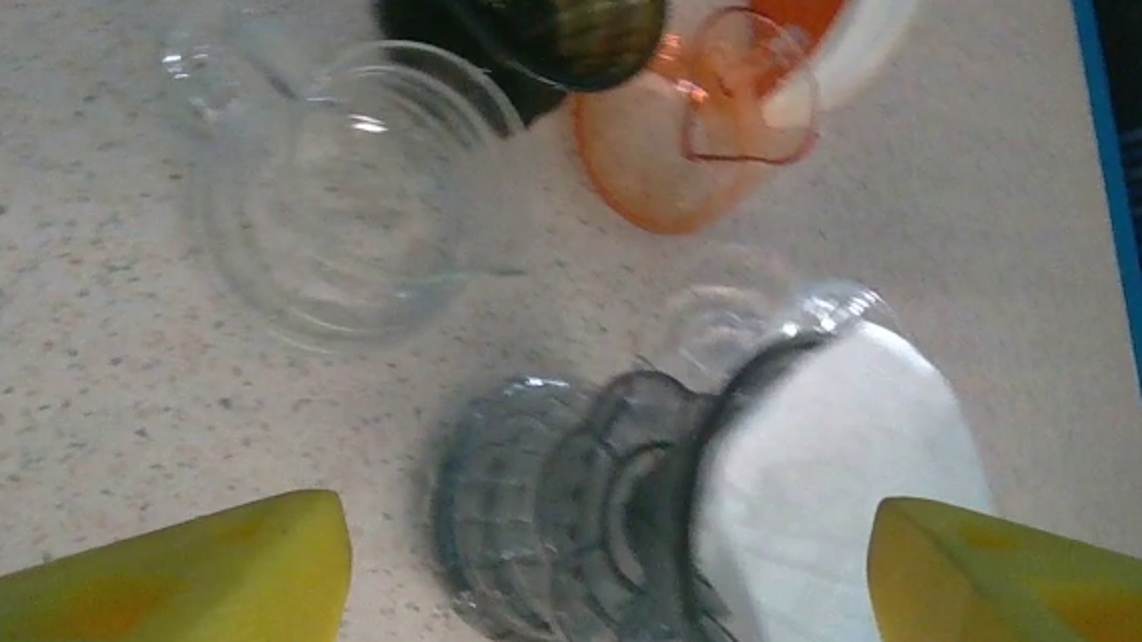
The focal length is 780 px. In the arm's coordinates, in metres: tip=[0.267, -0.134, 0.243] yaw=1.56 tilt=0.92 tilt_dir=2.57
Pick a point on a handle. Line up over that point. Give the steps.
Handle: at (231, 75)
Spot straight below the gripper: (237, 482)
Error right in the picture ≈ -0.022 m
Error up in the picture ≈ 0.154 m
Picture right, in the arm's axes = (cos(yaw), sin(yaw)) = (cos(1.56), sin(1.56)) = (0.011, 1.000)
Picture up, in the arm's axes = (-sin(yaw), cos(yaw)) = (-1.000, 0.011)
Move = error right × picture right + error up × picture up = -0.022 × (0.011, 1.000) + 0.154 × (-1.000, 0.011) = (-0.154, -0.020) m
New position = tip + move = (0.267, -0.134) + (-0.154, -0.020) = (0.113, -0.154) m
Distance to move = √((-0.154)² + (-0.020)²) = 0.155 m
Lined up before the move (within 0.02 m)? 0.155 ≥ 0.02, so no
